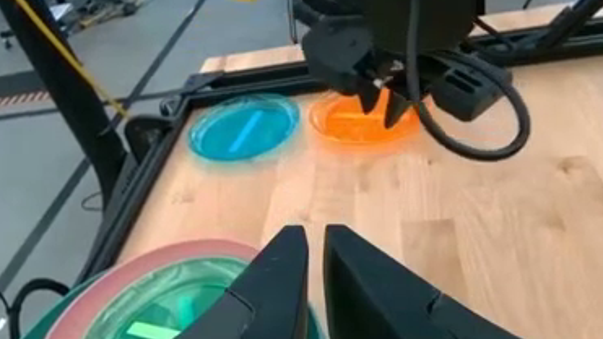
How far does point (104, 12) lie from the point of view of this shot in inches?
Answer:
186.3
Depth to point (392, 31), please. I need it in inches.
Answer:
12.4
In this picture, how far from the camera is point (239, 200) in inches?
Answer:
24.0
Point (129, 34) is how far from the camera in inches?
Answer:
164.5
how much further is point (47, 247) than point (348, 47) from the cam
I need it in inches.
Answer:
69.8
Please tell me the depth of point (548, 146) as seen from the camera. I need it in inches.
Answer:
22.9
